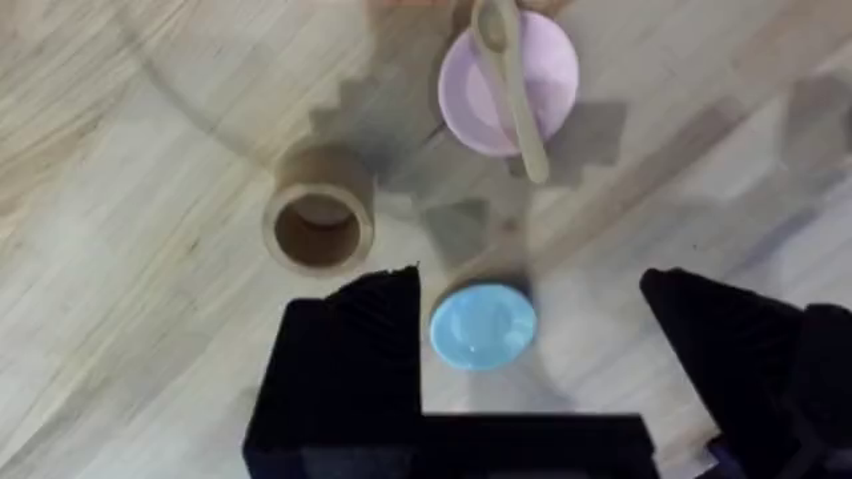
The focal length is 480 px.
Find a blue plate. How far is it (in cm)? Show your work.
Position in the image: (483, 318)
Edges: (430, 331), (535, 323)
Size in pixels = sqrt((535 - 430)^2 + (331 - 323)^2) = 105 px
Real size: about 7.8 cm
Depth = focal length * real size / size in pixels = 480 * 7.8 / 105 = 35.7 cm
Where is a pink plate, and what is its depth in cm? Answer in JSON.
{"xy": [474, 111], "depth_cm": 28.2}
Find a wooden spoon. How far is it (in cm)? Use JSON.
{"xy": [498, 33], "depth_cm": 25.7}
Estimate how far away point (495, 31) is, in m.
0.256
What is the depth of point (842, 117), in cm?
31.3
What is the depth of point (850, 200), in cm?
34.5
